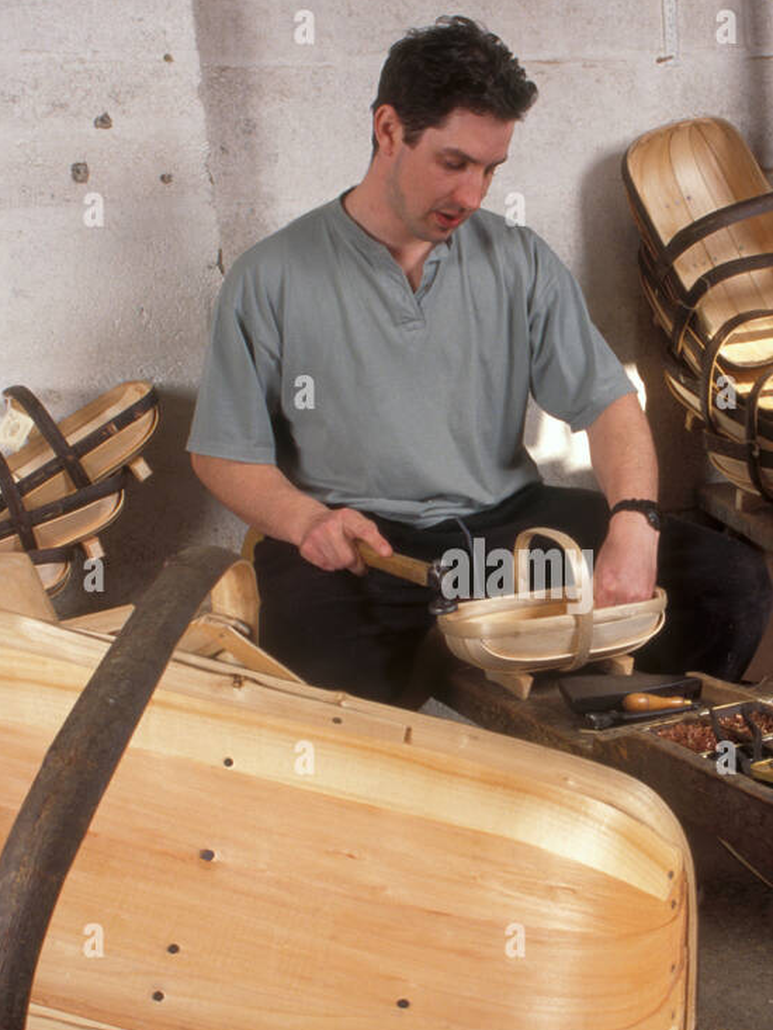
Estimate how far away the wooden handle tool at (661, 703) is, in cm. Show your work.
Edges: (621, 702), (692, 702)
True span parallel to the image plane: about 12.9 cm
Span in the image = 692 - 621 = 71 px
Focal length: about 1300 px
Depth = focal length * true span / span in the image = 1300 * 12.9 / 71 = 236.2 cm
